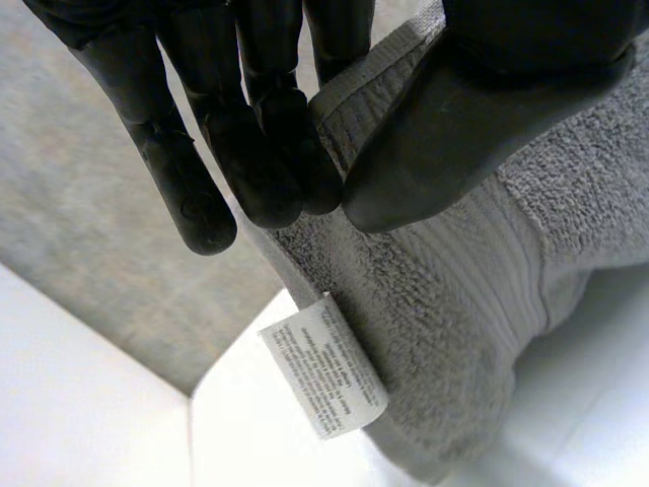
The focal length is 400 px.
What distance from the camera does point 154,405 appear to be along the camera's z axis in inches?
22.91

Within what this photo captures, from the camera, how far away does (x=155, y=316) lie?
2.144ft

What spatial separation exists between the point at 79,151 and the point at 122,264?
179 mm

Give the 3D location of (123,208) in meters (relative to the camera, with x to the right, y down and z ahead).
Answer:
(-0.315, -0.060, 0.617)

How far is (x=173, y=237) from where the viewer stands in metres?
0.647

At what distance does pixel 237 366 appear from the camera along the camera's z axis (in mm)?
614

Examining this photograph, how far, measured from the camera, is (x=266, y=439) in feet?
1.418

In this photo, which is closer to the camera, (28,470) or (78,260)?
(28,470)

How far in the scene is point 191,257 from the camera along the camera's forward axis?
660 mm

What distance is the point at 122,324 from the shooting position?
63.8 centimetres

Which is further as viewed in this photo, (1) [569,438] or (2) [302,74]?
(2) [302,74]

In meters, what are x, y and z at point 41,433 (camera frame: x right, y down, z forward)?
(-0.290, 0.191, 0.403)

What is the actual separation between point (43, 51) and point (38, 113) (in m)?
0.086

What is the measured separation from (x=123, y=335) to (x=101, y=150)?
0.292 m

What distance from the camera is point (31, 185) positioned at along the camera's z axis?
572 mm

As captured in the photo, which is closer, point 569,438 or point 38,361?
point 569,438

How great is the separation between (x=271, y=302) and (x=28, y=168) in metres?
0.418

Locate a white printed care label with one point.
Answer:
(325, 367)
